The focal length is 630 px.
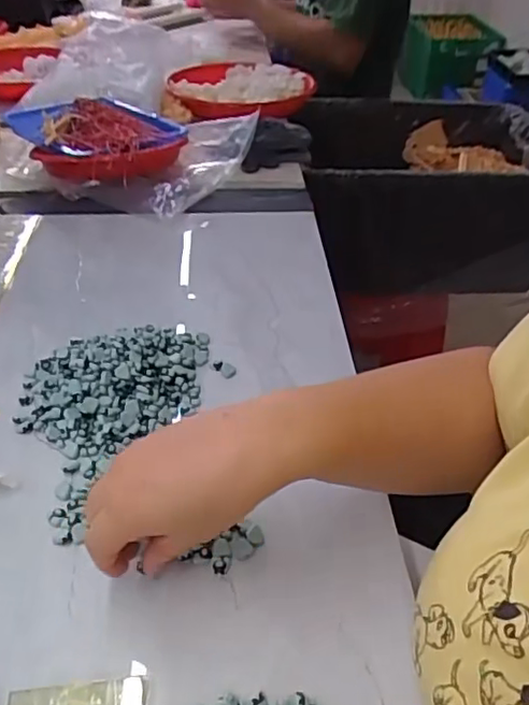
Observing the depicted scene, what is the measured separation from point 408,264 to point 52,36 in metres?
0.909

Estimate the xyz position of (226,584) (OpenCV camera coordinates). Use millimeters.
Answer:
(-24, 144, 377)

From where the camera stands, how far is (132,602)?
0.365 m

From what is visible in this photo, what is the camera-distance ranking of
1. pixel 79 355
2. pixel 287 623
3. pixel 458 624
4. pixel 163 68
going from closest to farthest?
1. pixel 458 624
2. pixel 287 623
3. pixel 79 355
4. pixel 163 68

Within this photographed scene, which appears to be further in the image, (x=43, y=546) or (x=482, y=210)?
(x=482, y=210)

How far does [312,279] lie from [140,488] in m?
0.399

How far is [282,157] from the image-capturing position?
3.053 ft

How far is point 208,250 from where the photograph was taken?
28.03 inches

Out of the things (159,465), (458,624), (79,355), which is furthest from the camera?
(79,355)

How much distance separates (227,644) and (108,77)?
976 millimetres

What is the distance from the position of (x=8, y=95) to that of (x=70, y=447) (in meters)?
0.886

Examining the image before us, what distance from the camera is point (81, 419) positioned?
476 millimetres

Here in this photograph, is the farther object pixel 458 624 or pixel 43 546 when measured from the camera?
pixel 43 546

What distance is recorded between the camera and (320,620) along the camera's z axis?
0.358 metres

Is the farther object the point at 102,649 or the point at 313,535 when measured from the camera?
the point at 313,535

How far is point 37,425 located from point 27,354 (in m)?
0.108

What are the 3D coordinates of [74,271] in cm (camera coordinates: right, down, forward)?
(-20.4, -8.5, 69.2)

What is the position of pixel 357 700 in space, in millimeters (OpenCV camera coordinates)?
(50, 187, 320)

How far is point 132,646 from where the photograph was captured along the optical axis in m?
0.341

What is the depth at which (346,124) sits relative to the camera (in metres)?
1.405

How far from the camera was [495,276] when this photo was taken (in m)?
1.209

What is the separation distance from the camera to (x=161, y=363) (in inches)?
20.58

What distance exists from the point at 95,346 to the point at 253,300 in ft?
0.556
